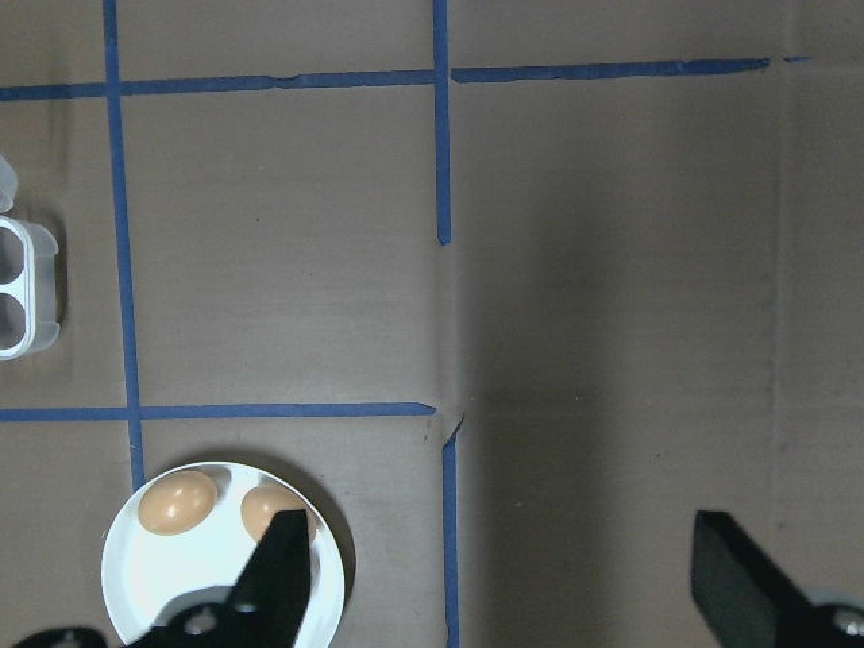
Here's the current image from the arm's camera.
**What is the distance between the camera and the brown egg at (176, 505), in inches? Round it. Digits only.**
17

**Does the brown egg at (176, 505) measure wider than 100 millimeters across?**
nope

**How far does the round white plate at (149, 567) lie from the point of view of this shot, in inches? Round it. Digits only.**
19

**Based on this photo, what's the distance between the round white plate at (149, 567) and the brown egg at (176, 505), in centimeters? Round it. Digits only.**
8

